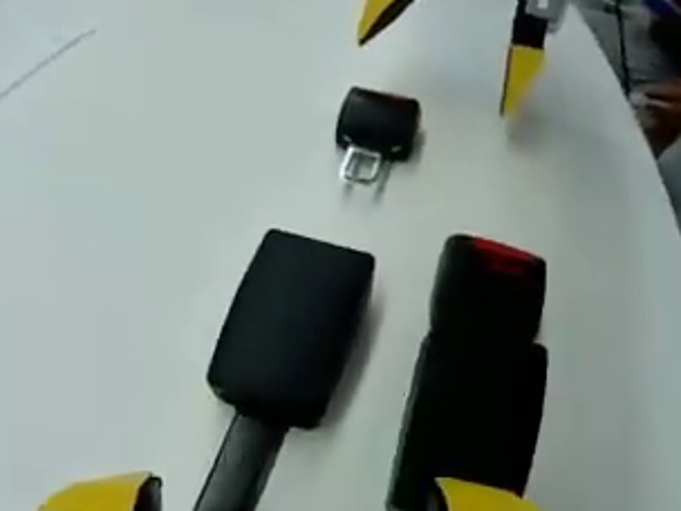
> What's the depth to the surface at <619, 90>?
It's roughly 0.413 metres from the lens.
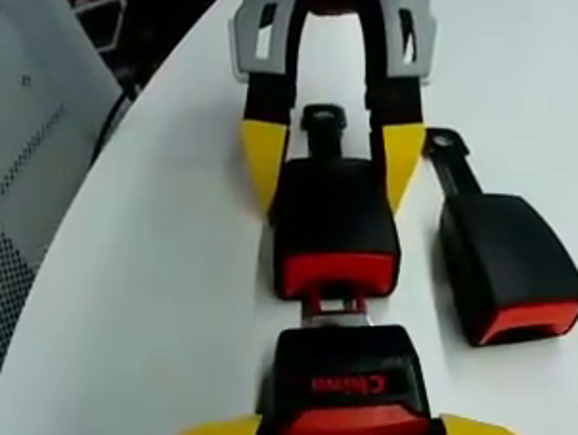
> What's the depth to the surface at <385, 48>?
It's roughly 0.179 metres from the lens.
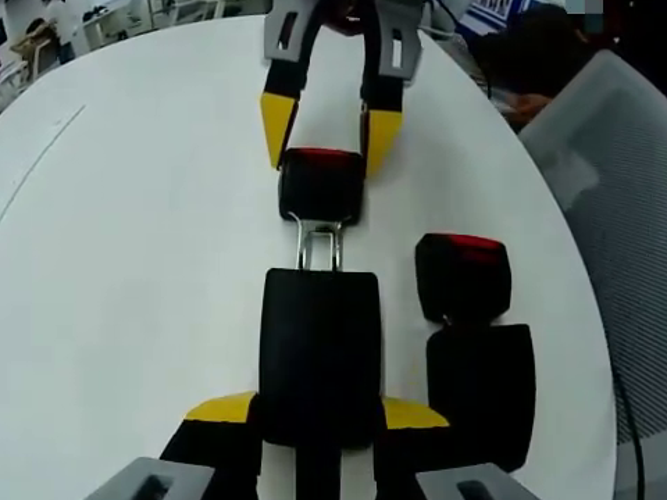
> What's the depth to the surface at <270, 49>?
It's roughly 0.149 metres from the lens.
